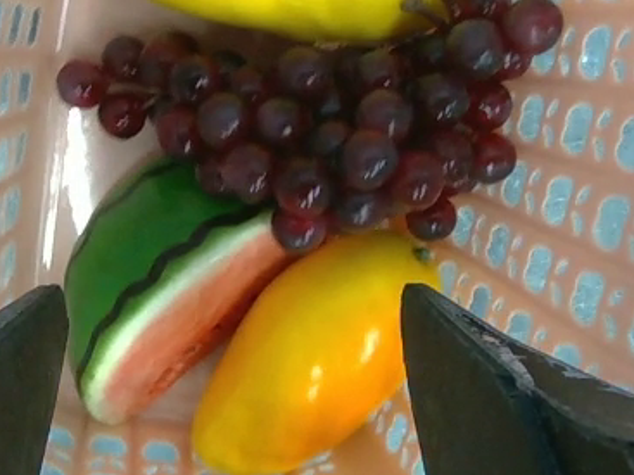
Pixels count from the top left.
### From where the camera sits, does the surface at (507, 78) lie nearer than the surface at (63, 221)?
yes

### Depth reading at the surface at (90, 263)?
23.3 cm

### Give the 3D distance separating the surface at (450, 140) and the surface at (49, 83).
14.6 cm

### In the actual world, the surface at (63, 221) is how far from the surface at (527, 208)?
17.5 cm

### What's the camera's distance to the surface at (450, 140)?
21.3 cm

